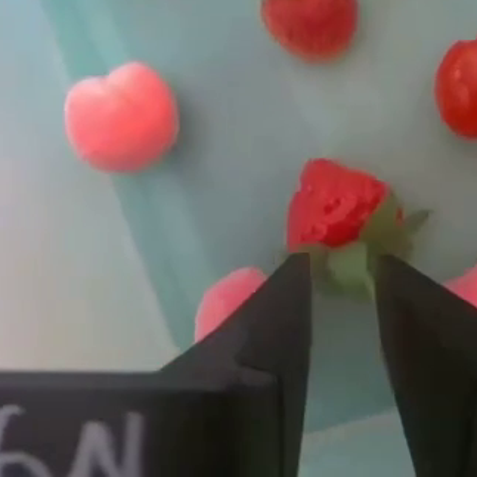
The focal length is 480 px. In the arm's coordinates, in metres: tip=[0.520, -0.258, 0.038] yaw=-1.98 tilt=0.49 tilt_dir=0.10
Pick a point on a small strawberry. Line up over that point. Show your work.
Small strawberry: pixel (331, 207)
Where the gripper would land: (346, 288)
Error right in the image ≈ -0.003 m
Error up in the image ≈ 0.020 m
Image right, in the arm's axes = (cos(yaw), sin(yaw)) = (cos(-1.98), sin(-1.98)) = (-0.398, -0.917)
Image up, in the arm's axes = (-sin(yaw), cos(yaw)) = (0.917, -0.398)
Move = error right × image right + error up × image up = -0.003 × (-0.398, -0.917) + 0.020 × (0.917, -0.398) = (0.020, -0.005) m
New position = tip + move = (0.520, -0.258) + (0.020, -0.005) = (0.540, -0.263) m
Distance to move = √(0.020² + (-0.005)²) = 0.021 m
Lined up before moving (within 0.02 m)? 0.021 ≥ 0.02, so no
